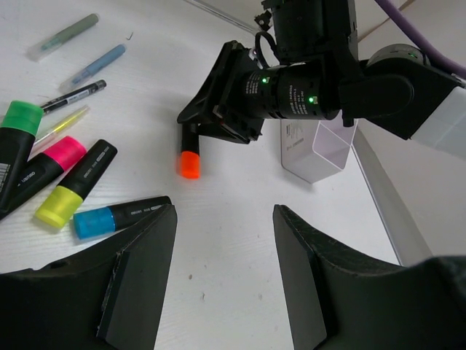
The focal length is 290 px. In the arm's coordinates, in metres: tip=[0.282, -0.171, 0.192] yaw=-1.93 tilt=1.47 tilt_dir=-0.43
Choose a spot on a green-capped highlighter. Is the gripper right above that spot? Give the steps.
Green-capped highlighter: pixel (20, 125)
Going straight down, the gripper lands at: (112, 276)
Error right in the image ≈ -0.115 m
Error up in the image ≈ 0.107 m
Image right, in the arm's axes = (cos(yaw), sin(yaw)) = (cos(-1.93), sin(-1.93)) = (-0.352, -0.936)
Image up, in the arm's axes = (-sin(yaw), cos(yaw)) = (0.936, -0.352)
Move = error right × image right + error up × image up = -0.115 × (-0.352, -0.936) + 0.107 × (0.936, -0.352) = (0.141, 0.070) m
Target = tip + move = (0.282, -0.171) + (0.141, 0.070) = (0.423, -0.101) m
Distance to move = √(0.141² + 0.070²) = 0.157 m
Lined up (within 0.02 m)? 0.157 ≥ 0.02, so no
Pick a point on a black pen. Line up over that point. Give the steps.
Black pen: pixel (76, 95)
Going straight down, the gripper lands at: (112, 276)
Error right in the image ≈ -0.085 m
Error up in the image ≈ 0.182 m
Image right, in the arm's axes = (cos(yaw), sin(yaw)) = (cos(-1.93), sin(-1.93)) = (-0.352, -0.936)
Image up, in the arm's axes = (-sin(yaw), cos(yaw)) = (0.936, -0.352)
Move = error right × image right + error up × image up = -0.085 × (-0.352, -0.936) + 0.182 × (0.936, -0.352) = (0.200, 0.015) m
Target = tip + move = (0.282, -0.171) + (0.200, 0.015) = (0.482, -0.156) m
Distance to move = √(0.200² + 0.015²) = 0.201 m
Already lined up (within 0.02 m)? 0.201 ≥ 0.02, so no
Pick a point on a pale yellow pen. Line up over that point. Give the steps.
Pale yellow pen: pixel (47, 136)
Going straight down, the gripper lands at: (112, 276)
Error right in the image ≈ -0.094 m
Error up in the image ≈ 0.120 m
Image right, in the arm's axes = (cos(yaw), sin(yaw)) = (cos(-1.93), sin(-1.93)) = (-0.352, -0.936)
Image up, in the arm's axes = (-sin(yaw), cos(yaw)) = (0.936, -0.352)
Move = error right × image right + error up × image up = -0.094 × (-0.352, -0.936) + 0.120 × (0.936, -0.352) = (0.145, 0.046) m
Target = tip + move = (0.282, -0.171) + (0.145, 0.046) = (0.427, -0.125) m
Distance to move = √(0.145² + 0.046²) = 0.152 m
Already lined up (within 0.02 m)? 0.152 ≥ 0.02, so no
